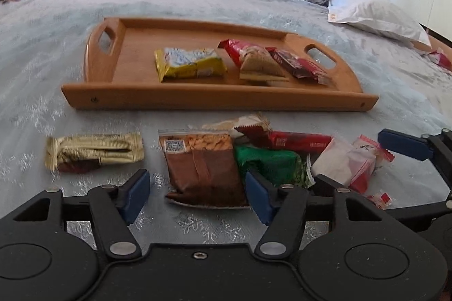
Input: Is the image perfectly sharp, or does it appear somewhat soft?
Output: The image appears somewhat soft, with fine details such as the print on the packaging being difficult to read.
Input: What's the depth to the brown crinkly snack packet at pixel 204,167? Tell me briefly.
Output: Looks like 15 cm.
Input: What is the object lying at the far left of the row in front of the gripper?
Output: It is a shiny, gold-coloured packet.
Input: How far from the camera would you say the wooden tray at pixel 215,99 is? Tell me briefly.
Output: The camera is 25 cm from the wooden tray at pixel 215,99.
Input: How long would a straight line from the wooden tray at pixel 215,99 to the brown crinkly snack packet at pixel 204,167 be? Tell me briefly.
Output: Looks like 11 cm.
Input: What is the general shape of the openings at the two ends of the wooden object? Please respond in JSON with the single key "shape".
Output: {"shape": "elongated oval"}
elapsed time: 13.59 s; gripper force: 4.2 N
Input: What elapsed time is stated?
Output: The stated elapsed time is 13.59 s.
